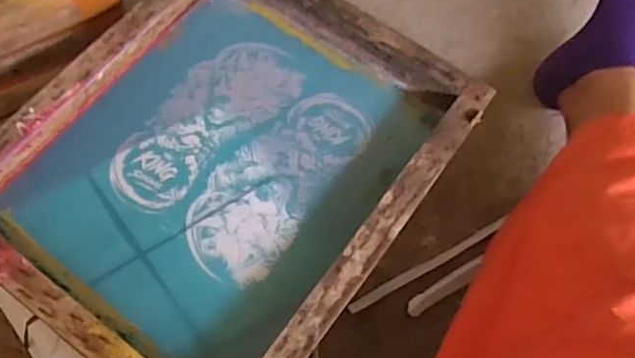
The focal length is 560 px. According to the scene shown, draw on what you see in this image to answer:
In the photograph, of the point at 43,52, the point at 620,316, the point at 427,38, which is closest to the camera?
the point at 620,316

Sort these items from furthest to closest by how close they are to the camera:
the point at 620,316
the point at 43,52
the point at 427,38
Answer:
the point at 427,38 → the point at 43,52 → the point at 620,316

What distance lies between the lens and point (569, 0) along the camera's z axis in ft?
2.85

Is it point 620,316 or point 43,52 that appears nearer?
point 620,316

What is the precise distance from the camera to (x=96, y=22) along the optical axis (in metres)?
0.64

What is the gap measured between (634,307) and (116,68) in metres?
0.51

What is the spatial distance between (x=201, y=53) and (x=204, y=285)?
0.859ft

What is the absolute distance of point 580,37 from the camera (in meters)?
0.77

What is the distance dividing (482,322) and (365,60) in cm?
29.6

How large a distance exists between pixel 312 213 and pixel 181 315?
16.2 centimetres

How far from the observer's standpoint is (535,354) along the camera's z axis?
484 millimetres

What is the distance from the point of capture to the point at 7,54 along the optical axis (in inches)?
22.42

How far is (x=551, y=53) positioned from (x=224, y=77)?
428 mm

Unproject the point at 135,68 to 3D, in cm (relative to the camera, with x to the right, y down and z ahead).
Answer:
(-19.6, -11.8, 59.6)

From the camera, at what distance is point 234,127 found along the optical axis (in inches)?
22.95

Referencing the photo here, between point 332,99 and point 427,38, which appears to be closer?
point 332,99

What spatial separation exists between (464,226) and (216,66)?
13.75 inches

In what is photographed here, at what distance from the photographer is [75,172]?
1.737 feet

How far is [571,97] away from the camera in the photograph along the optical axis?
0.75 m

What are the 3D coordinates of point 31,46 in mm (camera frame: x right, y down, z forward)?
(-308, -144, 579)

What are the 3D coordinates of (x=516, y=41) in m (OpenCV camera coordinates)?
(0.249, -0.174, 0.822)

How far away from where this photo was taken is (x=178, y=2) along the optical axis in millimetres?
614
